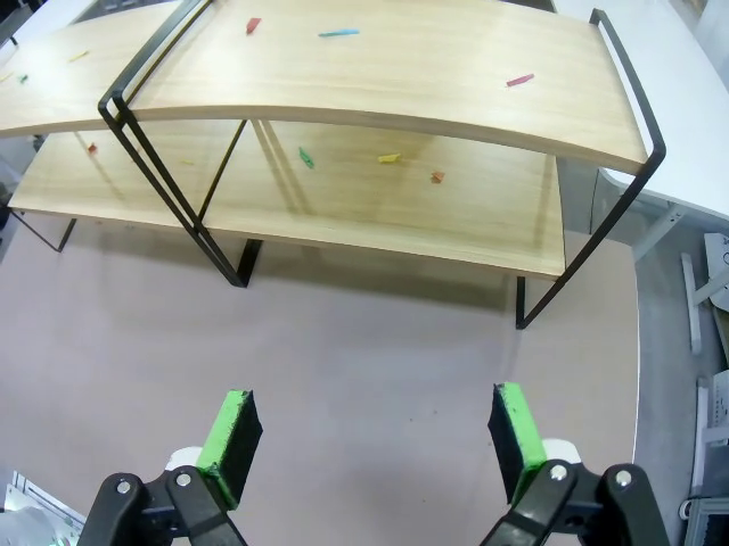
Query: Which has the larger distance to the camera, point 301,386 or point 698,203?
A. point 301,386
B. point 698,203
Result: B
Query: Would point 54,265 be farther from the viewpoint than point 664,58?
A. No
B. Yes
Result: A
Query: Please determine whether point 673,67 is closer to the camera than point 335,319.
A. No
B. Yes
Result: A
